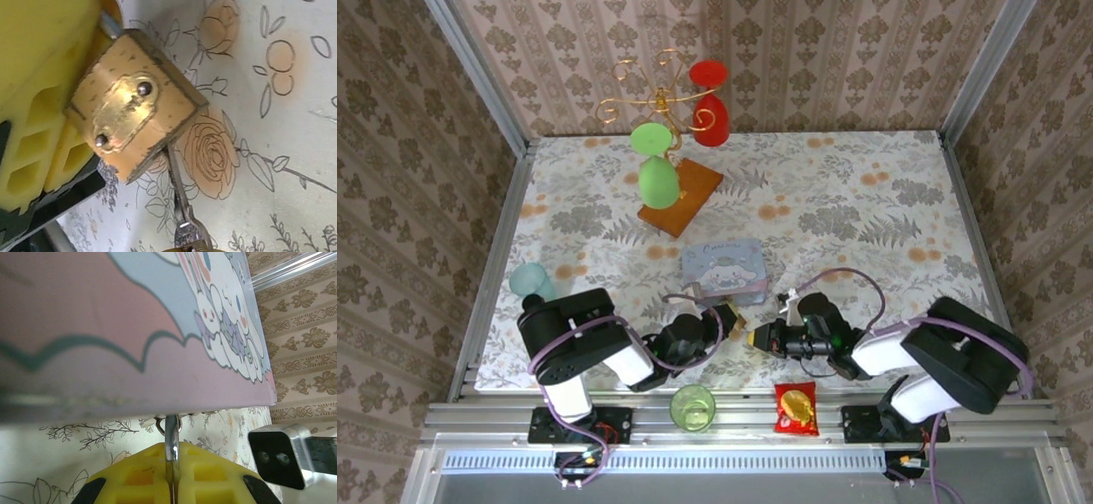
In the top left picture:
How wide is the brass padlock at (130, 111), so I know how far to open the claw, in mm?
Roughly 28 mm.
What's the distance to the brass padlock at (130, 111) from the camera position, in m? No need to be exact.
Roughly 0.09 m.
